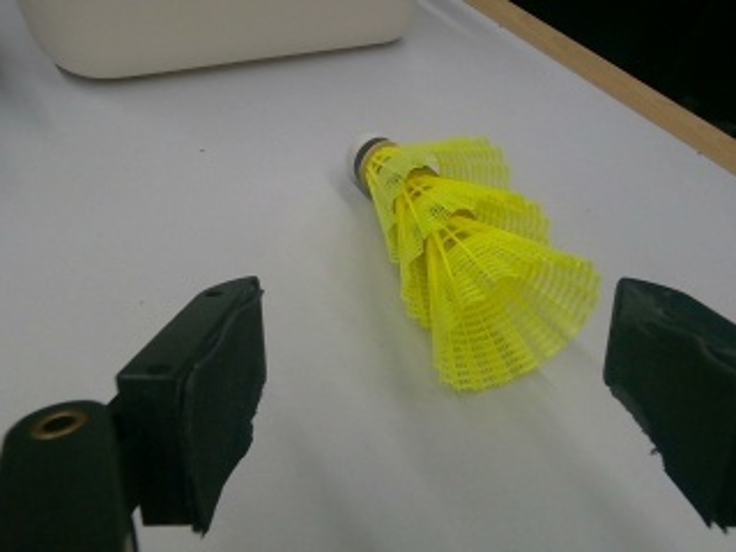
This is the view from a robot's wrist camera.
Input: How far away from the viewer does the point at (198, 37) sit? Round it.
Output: 0.29 m
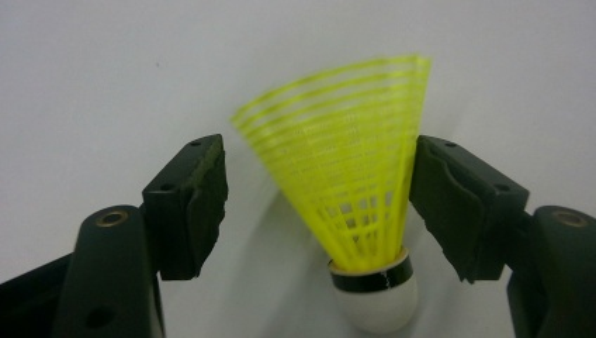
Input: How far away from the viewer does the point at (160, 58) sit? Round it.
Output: 0.16 m
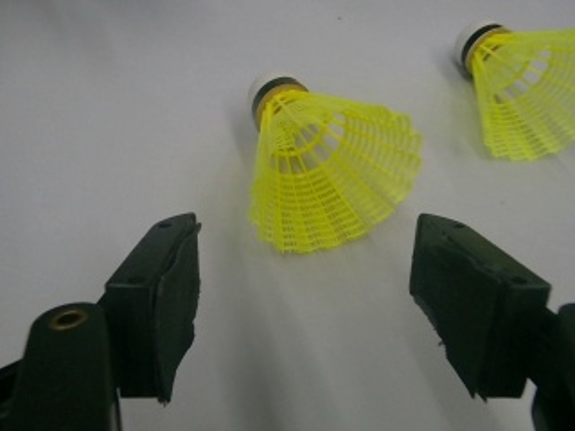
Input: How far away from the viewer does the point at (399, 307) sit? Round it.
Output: 0.15 m
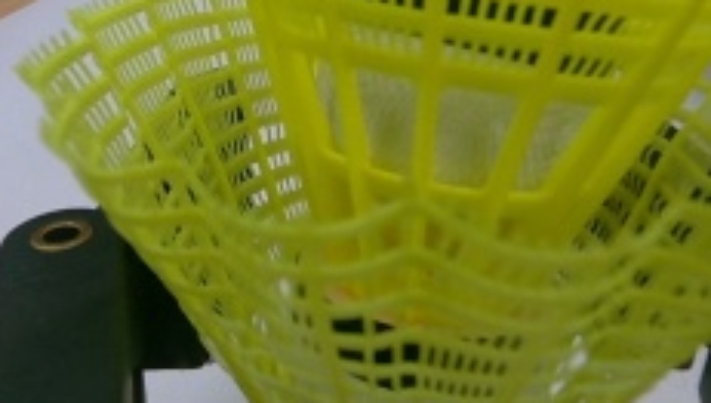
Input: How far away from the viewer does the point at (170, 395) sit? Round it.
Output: 0.20 m
